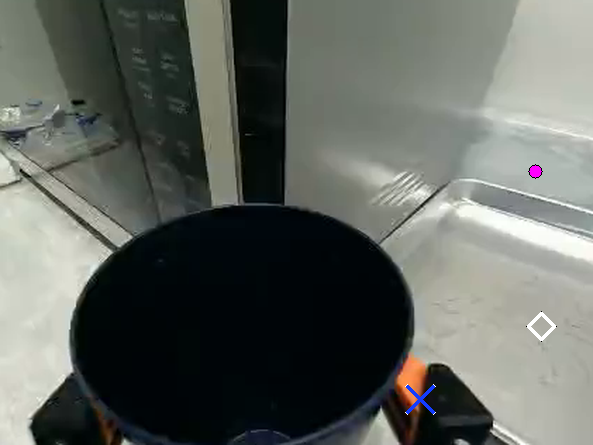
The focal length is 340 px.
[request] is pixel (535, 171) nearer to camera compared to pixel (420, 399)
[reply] no
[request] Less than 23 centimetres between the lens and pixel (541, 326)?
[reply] no
